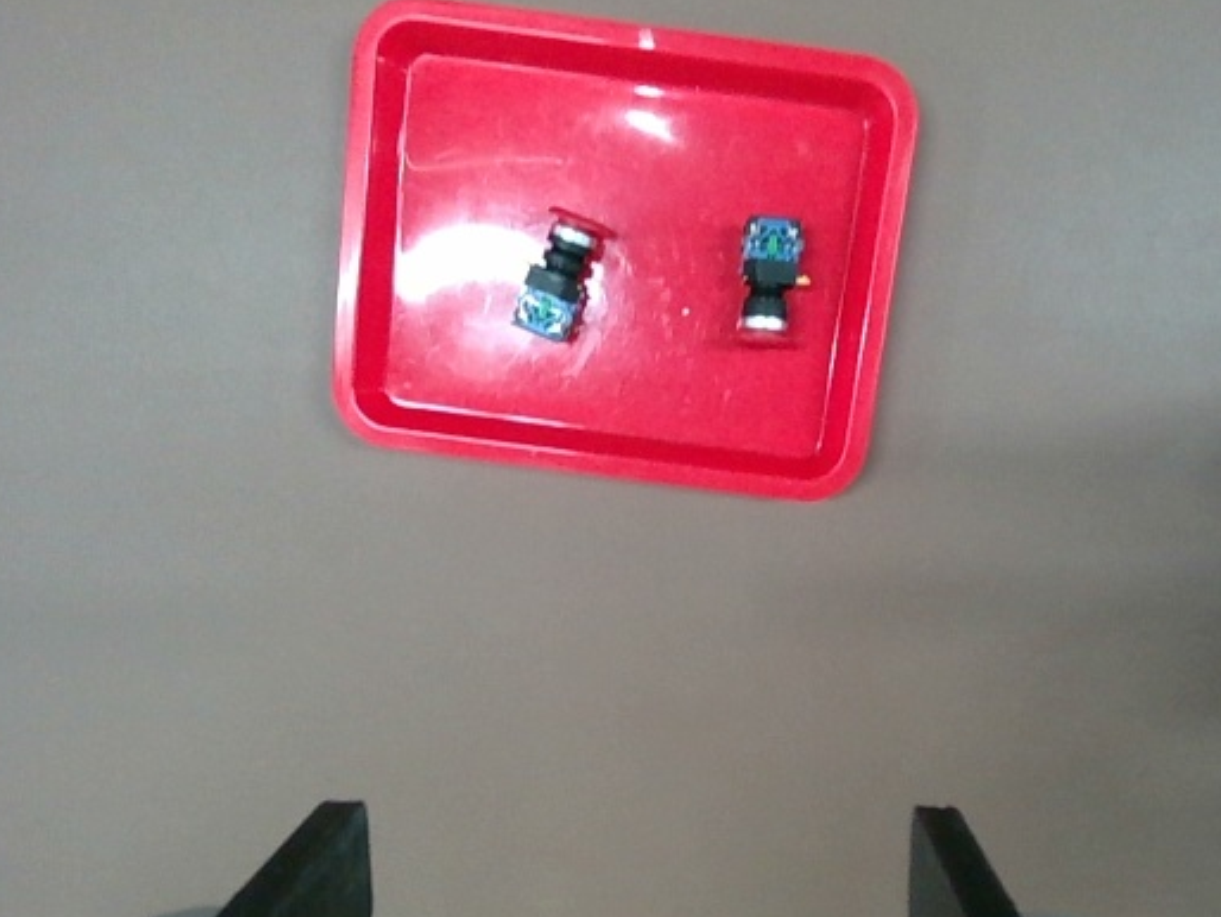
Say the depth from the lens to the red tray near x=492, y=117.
approximately 56.5 centimetres
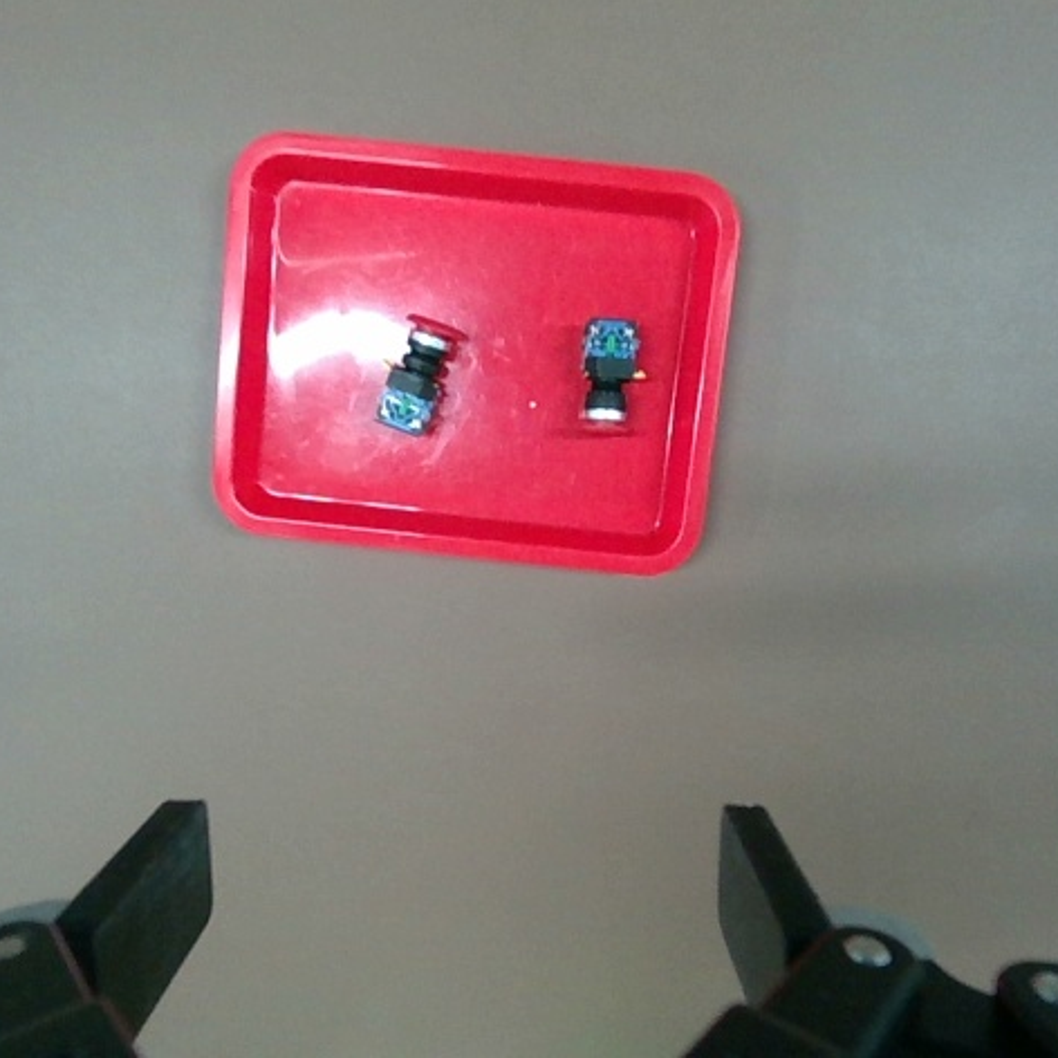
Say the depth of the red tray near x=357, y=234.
approximately 59.2 centimetres
